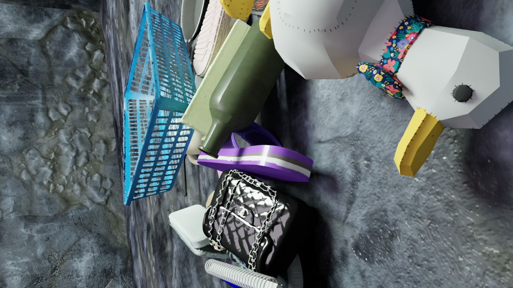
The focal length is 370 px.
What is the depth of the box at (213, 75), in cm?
58.6
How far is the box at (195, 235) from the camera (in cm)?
87.4
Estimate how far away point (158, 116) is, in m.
0.693
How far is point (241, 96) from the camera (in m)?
0.488
